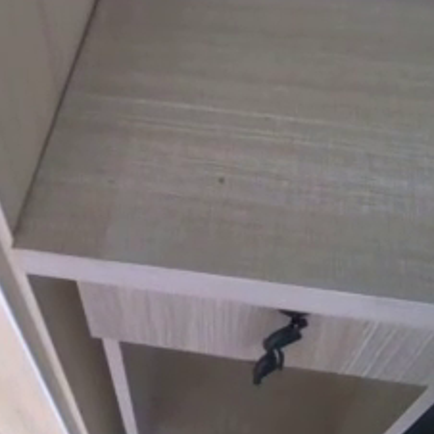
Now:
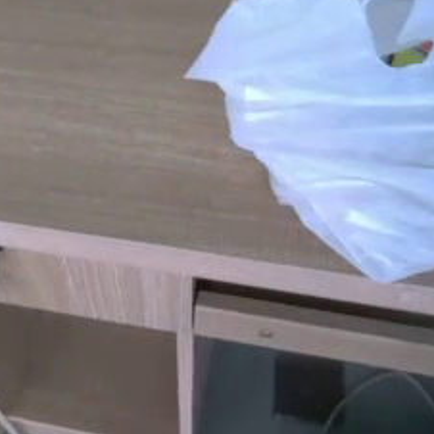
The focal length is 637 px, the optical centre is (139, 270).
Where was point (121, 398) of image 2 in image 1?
[259, 432]
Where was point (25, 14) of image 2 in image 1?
[292, 53]
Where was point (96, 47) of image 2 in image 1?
[385, 91]
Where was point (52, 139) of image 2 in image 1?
[378, 197]
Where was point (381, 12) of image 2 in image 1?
out of view
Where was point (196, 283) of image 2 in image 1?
out of view
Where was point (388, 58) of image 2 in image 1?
out of view
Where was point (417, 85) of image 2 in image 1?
out of view
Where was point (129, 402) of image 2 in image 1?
out of view
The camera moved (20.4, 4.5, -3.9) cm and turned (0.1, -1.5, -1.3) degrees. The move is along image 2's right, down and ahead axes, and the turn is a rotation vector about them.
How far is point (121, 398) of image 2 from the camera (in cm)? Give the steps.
In image 1: (259, 432)
Lens distortion: small
Corrected for the turn = (259, 432) rotated by (-0.1, 1.5, 1.3) degrees = (273, 437)
Shift in x = 273 − 121 = 152 px
Pixels from centre = 273 − 139 = 134 px
Depth = (focal length × move right − pixels from centre × move ahead) / shift = (637 × 20.4 − 134 × (-3.9)) / 152 = (12994.8 − (-522.6)) / 152 = 13517.4 / 152 = 88.9 cm
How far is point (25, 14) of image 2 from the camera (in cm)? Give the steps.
In image 1: (292, 53)
Lens distortion: small
Corrected for the turn = (292, 53) rotated by (-0.1, 1.5, 1.3) degrees = (315, 57)
Shift in x = 315 − 25 = 290 px
Pixels from centre = 315 − 139 = 176 px
Depth = (focal length × move right − pixels from centre × move ahead) / shift = (637 × 20.4 − 176 × (-3.9)) / 290 = (12994.8 − (-686.4)) / 290 = 13681.2 / 290 = 47.2 cm
